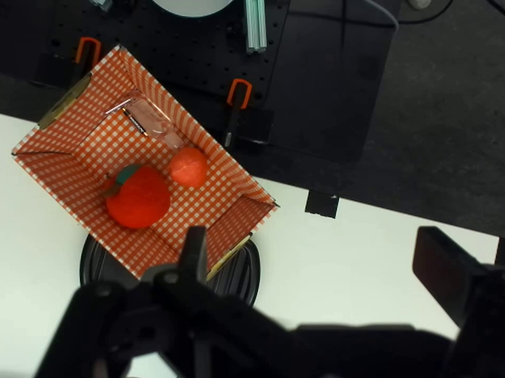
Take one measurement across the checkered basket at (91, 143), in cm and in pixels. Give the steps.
True size ≈ 18.1 cm
Edge pixels: (90, 233), (199, 124)
Size in the image = √((199 − 90)² + (233 − 124)²) = 154 px
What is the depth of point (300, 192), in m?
0.591
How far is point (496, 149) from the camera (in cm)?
142.3
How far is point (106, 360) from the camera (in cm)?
8.6
